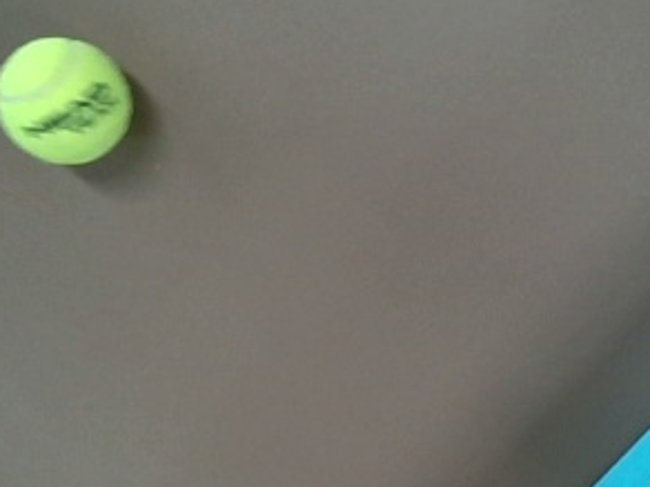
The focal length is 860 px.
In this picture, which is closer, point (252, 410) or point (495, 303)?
point (495, 303)

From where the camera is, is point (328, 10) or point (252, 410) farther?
point (252, 410)

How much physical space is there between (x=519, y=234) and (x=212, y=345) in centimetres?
19.6

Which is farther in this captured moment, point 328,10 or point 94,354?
point 94,354

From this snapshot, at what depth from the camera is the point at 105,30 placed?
51.4cm

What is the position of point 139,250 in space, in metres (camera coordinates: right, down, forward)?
(-0.108, 0.005, 0.531)

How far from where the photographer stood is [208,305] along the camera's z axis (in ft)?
1.724

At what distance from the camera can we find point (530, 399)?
48.5cm

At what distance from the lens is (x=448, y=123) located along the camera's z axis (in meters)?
0.474

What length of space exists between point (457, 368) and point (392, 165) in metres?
0.121

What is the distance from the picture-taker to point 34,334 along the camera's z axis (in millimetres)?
557

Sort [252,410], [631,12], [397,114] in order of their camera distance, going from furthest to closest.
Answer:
[252,410]
[397,114]
[631,12]

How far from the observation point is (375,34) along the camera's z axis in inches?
18.77

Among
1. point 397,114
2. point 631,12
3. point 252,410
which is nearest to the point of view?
point 631,12

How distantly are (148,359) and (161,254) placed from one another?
0.066m

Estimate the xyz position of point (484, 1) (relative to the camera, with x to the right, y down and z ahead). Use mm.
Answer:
(84, -126, 460)

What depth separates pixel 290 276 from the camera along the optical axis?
0.510 meters

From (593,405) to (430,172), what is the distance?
162 millimetres

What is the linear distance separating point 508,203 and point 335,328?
124 millimetres

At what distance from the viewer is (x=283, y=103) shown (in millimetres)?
495

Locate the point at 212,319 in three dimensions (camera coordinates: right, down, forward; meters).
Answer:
(-0.066, 0.046, 0.526)

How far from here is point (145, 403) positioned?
546 mm

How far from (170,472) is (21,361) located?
11.6 cm
